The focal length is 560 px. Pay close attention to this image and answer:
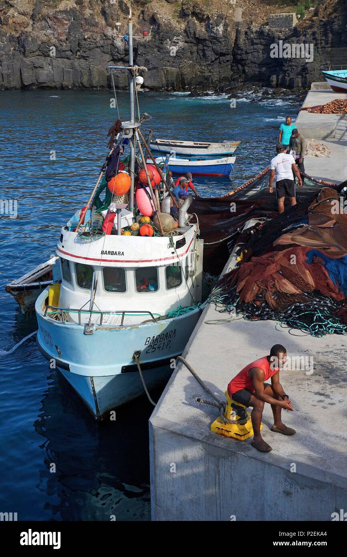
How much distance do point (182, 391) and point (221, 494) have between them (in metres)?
1.72

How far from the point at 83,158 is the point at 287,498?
3149 cm

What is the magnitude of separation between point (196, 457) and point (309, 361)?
2825 millimetres

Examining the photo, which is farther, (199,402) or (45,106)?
(45,106)

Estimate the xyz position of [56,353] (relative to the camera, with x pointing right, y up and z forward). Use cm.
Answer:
(-244, -157, 1163)

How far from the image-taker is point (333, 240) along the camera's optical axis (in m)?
12.1

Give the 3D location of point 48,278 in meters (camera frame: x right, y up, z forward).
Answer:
(-3.84, 0.01, 17.17)

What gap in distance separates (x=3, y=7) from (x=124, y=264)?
71.2 meters

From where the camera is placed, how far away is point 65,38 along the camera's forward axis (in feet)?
224

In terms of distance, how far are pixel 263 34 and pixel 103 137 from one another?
32846 millimetres

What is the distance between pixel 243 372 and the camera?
7.56 m

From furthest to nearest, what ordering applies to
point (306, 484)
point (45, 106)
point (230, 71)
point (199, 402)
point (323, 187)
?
point (230, 71) > point (45, 106) > point (323, 187) > point (199, 402) > point (306, 484)

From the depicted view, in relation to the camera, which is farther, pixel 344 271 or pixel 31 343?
pixel 31 343

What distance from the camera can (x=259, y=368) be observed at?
23.9 ft

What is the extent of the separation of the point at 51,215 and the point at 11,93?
45.1 m

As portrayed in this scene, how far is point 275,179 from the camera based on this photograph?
15.4 metres

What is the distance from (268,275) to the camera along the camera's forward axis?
11211mm

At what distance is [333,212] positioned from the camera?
12.9m

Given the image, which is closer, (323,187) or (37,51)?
(323,187)

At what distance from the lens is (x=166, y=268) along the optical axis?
470 inches

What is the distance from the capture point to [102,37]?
67.8 metres

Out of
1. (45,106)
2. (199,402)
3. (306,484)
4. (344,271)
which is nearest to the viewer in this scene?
(306,484)

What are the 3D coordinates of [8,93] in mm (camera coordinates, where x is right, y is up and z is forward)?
(-19139, 21413, 64625)
